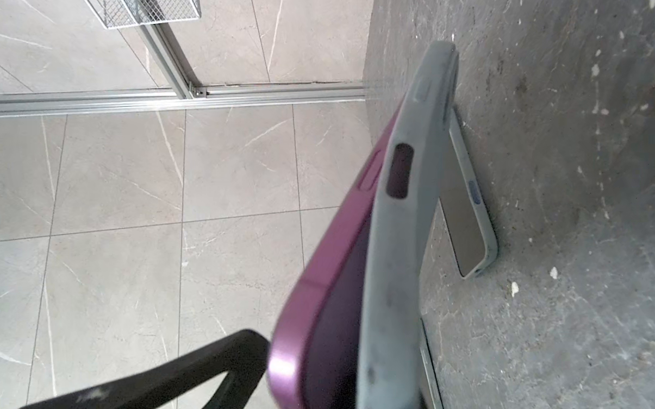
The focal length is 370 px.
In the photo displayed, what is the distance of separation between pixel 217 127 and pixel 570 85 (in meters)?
0.844

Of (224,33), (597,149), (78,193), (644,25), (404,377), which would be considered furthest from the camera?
(78,193)

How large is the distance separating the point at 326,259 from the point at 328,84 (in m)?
0.896

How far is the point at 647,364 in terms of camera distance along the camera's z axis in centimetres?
14.8

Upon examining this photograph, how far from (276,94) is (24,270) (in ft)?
1.985

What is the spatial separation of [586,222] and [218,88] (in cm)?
88.0

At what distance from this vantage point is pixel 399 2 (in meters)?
0.489

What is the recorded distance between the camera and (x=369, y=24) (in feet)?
2.412

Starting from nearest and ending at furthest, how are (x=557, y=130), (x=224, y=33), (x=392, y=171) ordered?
(x=392, y=171) → (x=557, y=130) → (x=224, y=33)

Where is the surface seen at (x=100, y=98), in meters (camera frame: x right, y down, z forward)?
(-0.503, -0.231, 0.910)

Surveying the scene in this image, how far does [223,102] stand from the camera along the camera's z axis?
0.921 meters

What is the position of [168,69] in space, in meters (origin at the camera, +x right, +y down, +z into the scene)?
(-0.323, -0.266, 0.809)

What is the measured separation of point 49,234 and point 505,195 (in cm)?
91.2

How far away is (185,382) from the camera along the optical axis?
0.128 meters

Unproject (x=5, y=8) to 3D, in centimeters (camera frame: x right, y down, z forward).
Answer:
(-52.9, -31.2, 68.7)

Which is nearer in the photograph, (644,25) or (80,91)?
(644,25)

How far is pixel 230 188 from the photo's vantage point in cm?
87.6

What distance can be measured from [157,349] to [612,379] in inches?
31.10

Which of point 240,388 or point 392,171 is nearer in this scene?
point 392,171

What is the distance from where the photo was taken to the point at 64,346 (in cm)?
79.0

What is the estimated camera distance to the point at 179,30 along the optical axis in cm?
74.9

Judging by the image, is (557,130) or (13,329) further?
(13,329)

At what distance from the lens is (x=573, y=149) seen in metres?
0.179
